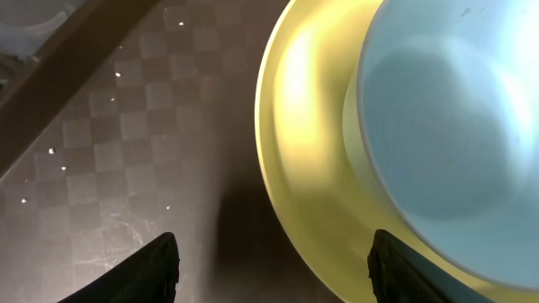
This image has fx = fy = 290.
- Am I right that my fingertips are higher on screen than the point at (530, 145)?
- No.
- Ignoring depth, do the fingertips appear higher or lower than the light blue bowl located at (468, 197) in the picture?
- Lower.
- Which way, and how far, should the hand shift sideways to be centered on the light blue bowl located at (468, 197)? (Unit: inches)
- 3.7 in right.
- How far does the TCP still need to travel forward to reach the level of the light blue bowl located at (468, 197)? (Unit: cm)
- Approx. 4.5 cm.
